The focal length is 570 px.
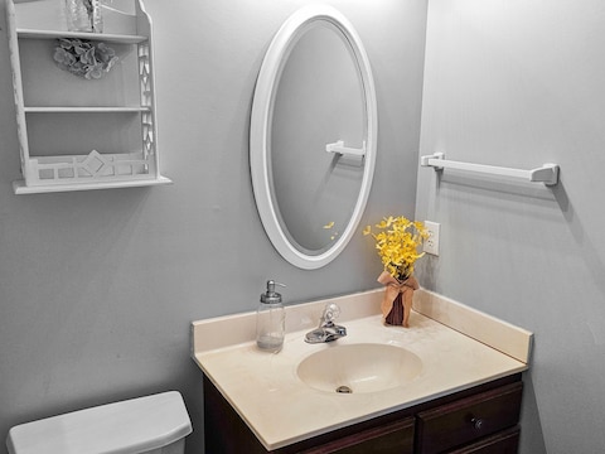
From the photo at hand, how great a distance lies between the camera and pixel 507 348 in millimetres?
1657

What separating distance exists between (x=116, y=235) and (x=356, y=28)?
933 mm

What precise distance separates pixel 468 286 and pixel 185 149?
95cm

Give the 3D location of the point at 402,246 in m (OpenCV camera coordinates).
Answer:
(0.31, 0.06, 1.80)

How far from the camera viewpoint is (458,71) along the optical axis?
1750mm

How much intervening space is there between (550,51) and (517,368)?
2.77 feet

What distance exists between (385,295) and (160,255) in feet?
2.43

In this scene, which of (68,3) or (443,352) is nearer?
(68,3)

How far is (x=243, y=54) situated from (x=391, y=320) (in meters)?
0.94

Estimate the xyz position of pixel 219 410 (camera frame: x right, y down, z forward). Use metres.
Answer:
(-0.22, 0.49, 1.52)

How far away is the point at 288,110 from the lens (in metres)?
1.65

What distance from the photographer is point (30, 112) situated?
1305 millimetres

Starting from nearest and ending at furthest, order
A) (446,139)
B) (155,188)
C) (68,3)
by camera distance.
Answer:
(68,3) < (155,188) < (446,139)

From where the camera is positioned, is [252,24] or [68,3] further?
[252,24]

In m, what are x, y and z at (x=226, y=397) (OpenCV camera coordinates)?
(-0.19, 0.42, 1.41)

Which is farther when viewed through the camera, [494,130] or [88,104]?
[494,130]

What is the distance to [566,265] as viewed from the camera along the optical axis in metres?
1.49

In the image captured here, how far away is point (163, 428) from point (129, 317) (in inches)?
12.0

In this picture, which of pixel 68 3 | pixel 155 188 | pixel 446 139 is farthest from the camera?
pixel 446 139

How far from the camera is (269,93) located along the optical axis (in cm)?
159

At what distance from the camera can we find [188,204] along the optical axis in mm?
1544

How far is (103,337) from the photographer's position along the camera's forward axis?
149 cm

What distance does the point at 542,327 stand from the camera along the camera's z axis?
1572 millimetres
